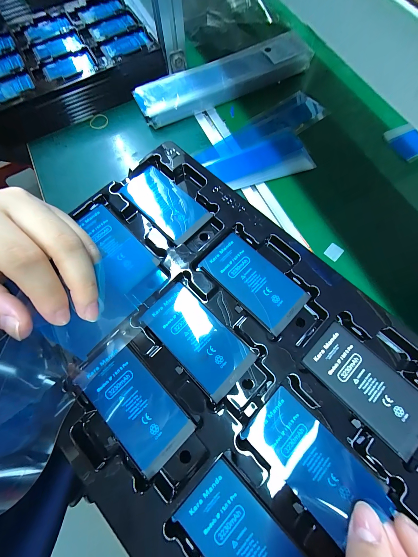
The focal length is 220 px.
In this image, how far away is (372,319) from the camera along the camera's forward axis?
163 millimetres

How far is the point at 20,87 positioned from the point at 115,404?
1.801ft

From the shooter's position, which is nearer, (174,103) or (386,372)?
(386,372)

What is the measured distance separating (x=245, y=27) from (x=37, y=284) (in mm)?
692

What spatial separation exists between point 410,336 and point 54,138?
1.855ft

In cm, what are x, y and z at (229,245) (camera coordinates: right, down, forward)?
(1.8, -2.9, 19.0)

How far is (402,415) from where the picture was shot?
148 millimetres

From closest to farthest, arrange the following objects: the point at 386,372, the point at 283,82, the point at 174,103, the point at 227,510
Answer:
the point at 227,510 < the point at 386,372 < the point at 174,103 < the point at 283,82

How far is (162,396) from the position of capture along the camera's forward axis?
15.6 centimetres

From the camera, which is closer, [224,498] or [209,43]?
[224,498]

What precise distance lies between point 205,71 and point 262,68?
4.09 inches

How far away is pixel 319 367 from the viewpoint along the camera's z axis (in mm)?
159

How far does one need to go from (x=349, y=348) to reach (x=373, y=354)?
0.017 metres

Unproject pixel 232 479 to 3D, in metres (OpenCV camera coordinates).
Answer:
(0.015, 0.129, 0.140)

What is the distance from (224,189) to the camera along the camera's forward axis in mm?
199

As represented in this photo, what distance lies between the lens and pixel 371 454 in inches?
5.42

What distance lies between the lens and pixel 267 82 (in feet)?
1.350

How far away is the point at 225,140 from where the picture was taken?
0.382m

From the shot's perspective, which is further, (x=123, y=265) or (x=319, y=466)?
(x=123, y=265)

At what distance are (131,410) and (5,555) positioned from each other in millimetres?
119

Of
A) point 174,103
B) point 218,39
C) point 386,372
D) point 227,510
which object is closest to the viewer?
point 227,510

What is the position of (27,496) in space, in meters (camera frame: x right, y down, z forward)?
(-0.134, 0.161, 0.160)

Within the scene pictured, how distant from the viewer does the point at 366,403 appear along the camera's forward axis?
0.494 feet
